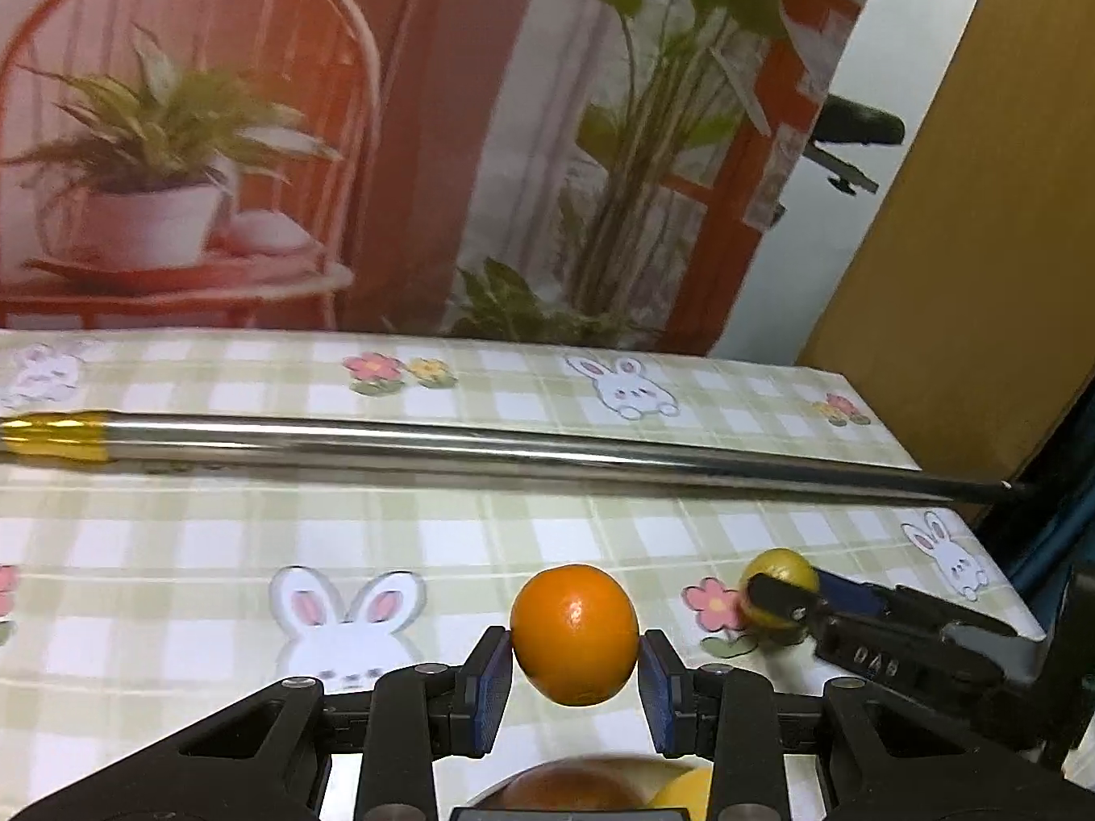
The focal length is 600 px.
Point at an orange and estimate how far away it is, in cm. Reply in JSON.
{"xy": [572, 617], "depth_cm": 13.9}
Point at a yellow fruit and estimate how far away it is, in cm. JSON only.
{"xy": [777, 563], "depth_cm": 31.2}
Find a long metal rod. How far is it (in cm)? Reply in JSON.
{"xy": [65, 435], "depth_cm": 24.8}
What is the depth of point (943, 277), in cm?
51.9
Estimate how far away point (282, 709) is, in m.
0.08
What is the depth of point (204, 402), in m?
0.33
